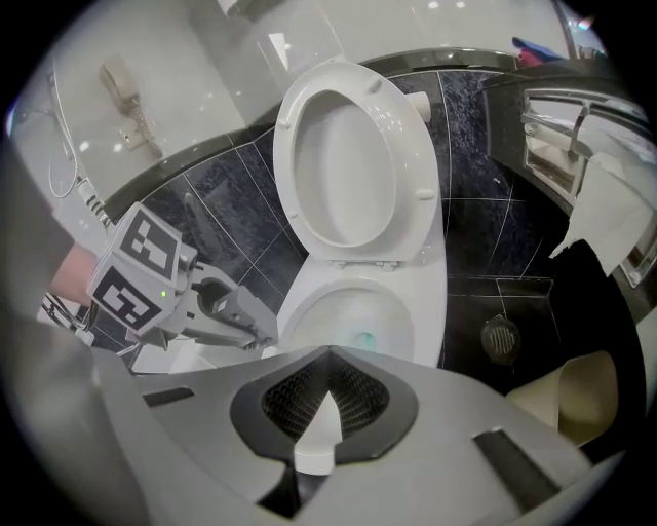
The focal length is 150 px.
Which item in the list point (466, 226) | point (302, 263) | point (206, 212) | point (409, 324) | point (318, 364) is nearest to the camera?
point (318, 364)

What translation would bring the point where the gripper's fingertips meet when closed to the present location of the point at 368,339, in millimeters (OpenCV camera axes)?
(137, 196, 380)

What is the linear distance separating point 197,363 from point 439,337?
2.275ft

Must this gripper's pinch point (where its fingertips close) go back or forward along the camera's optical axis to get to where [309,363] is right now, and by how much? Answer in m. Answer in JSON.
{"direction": "back", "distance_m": 0.023}

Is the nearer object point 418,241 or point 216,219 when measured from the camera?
point 418,241

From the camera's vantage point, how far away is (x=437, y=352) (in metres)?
0.211

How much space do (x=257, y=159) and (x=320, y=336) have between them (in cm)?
72.7

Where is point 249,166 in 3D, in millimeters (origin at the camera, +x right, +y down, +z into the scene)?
(-318, -396, 520)

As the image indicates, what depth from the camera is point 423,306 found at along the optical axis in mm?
280

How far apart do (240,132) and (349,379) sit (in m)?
0.788

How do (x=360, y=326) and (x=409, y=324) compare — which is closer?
(x=409, y=324)

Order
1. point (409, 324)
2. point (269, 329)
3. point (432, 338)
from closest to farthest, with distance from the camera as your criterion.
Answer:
1. point (269, 329)
2. point (432, 338)
3. point (409, 324)

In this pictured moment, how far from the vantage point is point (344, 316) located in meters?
0.492

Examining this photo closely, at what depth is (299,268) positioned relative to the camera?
2.698 ft

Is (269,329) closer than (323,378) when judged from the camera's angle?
No

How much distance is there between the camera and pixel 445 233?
52.9cm

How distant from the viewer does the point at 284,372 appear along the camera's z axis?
2.71 inches

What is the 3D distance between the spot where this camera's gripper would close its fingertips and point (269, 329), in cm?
13.5

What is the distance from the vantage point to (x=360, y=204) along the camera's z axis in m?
0.332

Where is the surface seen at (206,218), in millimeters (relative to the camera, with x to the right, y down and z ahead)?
(-391, -151, 408)

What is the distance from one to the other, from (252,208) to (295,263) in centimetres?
34.8

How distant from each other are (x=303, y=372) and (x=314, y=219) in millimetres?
333

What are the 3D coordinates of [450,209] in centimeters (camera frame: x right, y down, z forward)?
(43.2, -20.3, 45.5)

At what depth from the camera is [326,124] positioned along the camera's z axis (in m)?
0.256

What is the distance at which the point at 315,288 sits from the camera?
42.3 centimetres

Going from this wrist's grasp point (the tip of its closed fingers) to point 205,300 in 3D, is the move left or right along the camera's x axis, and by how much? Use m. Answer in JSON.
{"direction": "left", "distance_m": 0.157}

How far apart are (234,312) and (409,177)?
325 millimetres
